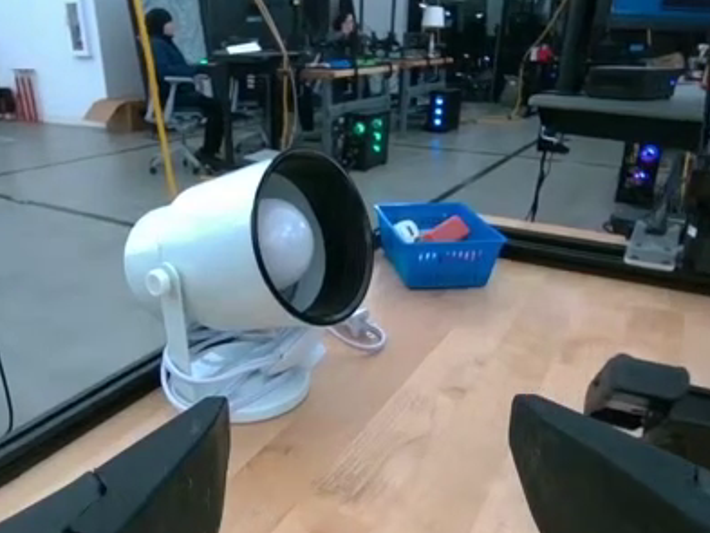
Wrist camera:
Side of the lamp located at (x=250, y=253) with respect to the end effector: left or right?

For the lamp located at (x=250, y=253), it's left.

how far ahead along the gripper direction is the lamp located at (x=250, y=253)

8.5 inches ahead.

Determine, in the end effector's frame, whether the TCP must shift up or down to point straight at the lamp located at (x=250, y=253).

Go down.

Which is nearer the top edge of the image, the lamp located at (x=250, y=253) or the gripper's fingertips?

The lamp located at (x=250, y=253) is closer to the top edge than the gripper's fingertips.

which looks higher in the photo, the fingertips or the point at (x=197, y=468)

In the photo, the fingertips appear higher than the point at (x=197, y=468).

